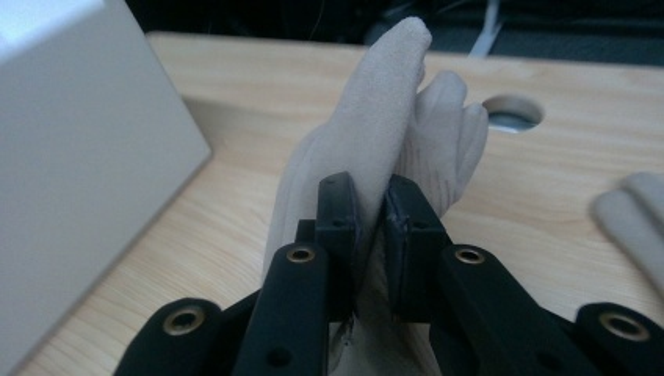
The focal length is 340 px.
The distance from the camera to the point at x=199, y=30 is 1393 mm.
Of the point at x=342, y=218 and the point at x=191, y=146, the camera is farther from the point at x=191, y=146.
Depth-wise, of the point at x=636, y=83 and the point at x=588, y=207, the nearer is the point at x=588, y=207.
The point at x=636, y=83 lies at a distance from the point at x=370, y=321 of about 343 mm.
